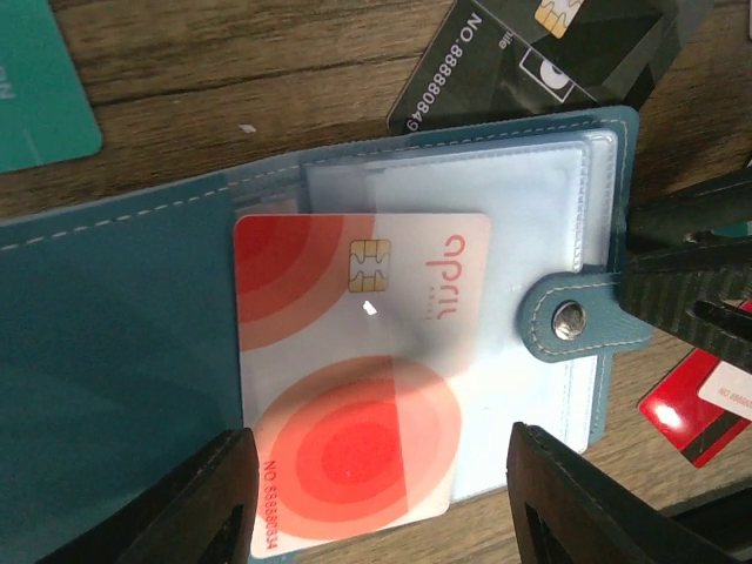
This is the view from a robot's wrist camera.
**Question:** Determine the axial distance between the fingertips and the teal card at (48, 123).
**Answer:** 1.9 centimeters

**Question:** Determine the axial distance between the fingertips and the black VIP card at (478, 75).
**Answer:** 4.0 centimeters

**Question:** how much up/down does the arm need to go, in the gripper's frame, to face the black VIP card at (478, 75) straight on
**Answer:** up by 7.1 centimeters

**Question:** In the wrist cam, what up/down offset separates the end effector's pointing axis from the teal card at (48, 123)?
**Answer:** up by 6.3 centimeters

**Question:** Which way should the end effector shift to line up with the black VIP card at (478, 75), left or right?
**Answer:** right

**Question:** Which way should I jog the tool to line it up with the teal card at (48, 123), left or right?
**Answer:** left

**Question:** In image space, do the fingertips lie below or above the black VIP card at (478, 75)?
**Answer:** below

